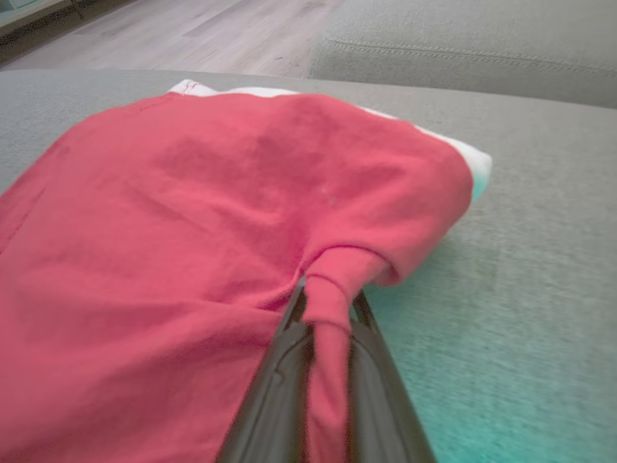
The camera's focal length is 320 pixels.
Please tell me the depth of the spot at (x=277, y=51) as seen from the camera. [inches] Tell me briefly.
About 51.4 in.
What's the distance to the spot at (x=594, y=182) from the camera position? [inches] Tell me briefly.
About 5.8 in.
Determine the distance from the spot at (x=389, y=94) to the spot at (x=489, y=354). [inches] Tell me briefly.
Best guess: 7.8 in.
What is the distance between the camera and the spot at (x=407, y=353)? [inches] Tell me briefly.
Around 3.9 in.
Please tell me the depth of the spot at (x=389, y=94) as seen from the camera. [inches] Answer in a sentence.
That's 9.3 in.
